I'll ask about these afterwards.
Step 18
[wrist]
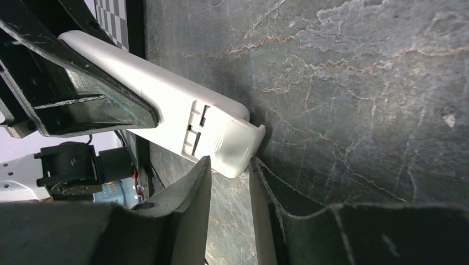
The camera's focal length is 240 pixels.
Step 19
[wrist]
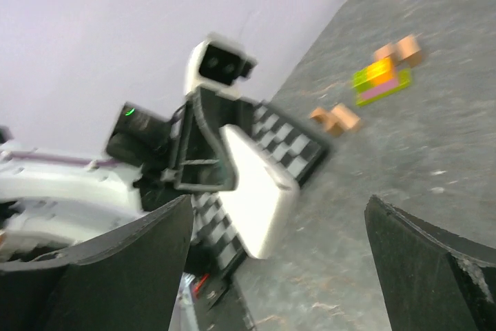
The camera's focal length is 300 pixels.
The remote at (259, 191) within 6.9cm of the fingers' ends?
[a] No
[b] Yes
[b]
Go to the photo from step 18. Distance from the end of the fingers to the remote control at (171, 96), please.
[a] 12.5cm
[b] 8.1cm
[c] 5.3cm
[c]
